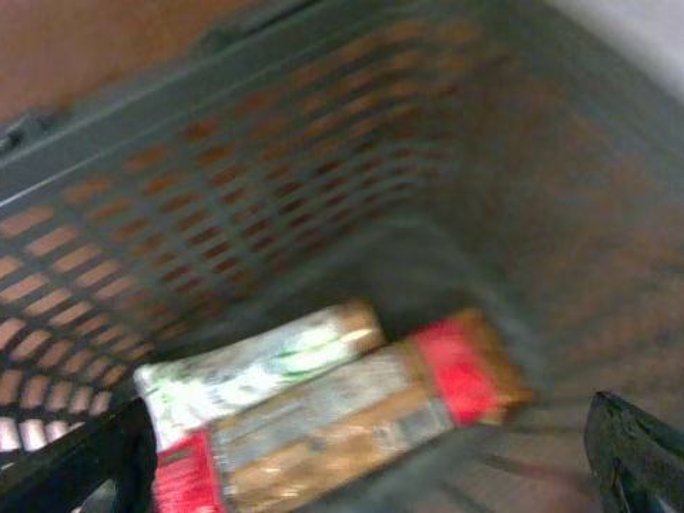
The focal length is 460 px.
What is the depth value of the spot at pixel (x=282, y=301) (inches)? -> 17.8 in
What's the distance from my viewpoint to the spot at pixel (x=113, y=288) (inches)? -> 13.7 in
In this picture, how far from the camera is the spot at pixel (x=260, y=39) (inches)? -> 10.4 in
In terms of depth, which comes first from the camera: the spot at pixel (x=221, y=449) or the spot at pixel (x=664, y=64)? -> The spot at pixel (x=221, y=449)
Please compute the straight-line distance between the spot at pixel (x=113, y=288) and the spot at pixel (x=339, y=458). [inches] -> 8.4 in
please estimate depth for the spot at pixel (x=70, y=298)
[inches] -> 13.0 in
